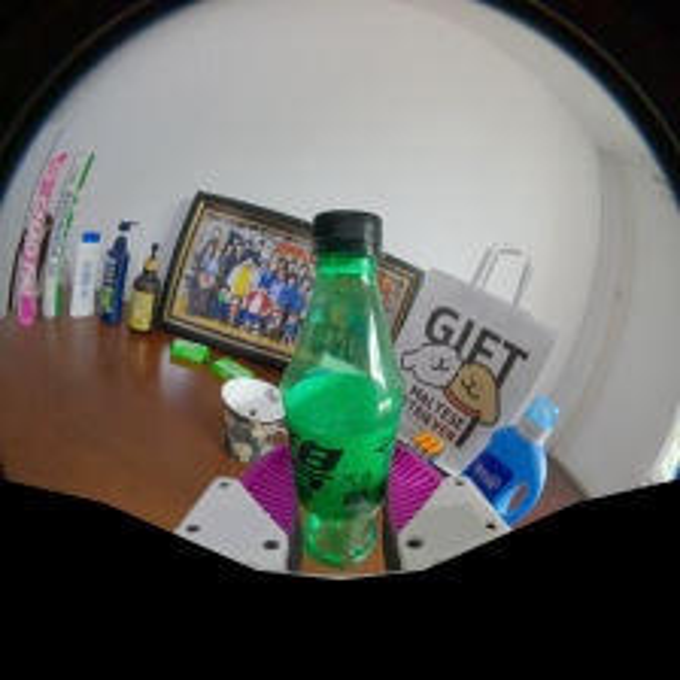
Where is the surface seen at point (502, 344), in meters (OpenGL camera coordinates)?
(0.290, -0.010, -0.412)

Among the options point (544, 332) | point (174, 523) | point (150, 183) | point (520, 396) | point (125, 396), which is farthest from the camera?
point (150, 183)

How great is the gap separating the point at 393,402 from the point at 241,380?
0.31 metres

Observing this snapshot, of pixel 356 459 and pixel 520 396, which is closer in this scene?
pixel 356 459

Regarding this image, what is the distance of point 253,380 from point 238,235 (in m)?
0.38

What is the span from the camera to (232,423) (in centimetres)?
30.5

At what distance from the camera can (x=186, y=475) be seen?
258 millimetres

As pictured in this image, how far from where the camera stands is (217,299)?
1.896 ft

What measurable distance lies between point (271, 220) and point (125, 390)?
474 mm

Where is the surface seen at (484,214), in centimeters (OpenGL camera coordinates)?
(46.6, 40.6, -69.8)

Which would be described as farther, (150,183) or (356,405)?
(150,183)

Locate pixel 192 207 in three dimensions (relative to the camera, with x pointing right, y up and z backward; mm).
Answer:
(-351, 312, -501)

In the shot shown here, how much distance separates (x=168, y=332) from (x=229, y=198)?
354 mm

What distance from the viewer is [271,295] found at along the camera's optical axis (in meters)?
0.60

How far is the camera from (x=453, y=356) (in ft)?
1.58

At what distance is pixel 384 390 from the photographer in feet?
0.31

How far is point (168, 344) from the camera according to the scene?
1.691 ft

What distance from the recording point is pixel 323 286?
99 millimetres

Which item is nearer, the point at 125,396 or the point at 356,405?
the point at 356,405

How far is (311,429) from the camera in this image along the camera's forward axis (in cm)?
9.5

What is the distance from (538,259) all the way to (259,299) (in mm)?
1011

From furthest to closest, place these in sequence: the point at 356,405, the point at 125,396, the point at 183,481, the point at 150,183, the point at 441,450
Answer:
the point at 150,183, the point at 441,450, the point at 125,396, the point at 183,481, the point at 356,405

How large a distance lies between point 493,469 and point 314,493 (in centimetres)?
34.7
